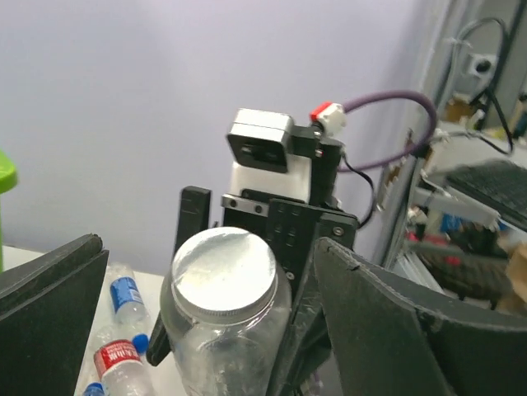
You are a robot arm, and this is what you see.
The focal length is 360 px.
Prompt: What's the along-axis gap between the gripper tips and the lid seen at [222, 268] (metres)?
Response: 0.007 metres

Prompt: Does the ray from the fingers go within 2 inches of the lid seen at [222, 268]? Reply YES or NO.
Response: YES

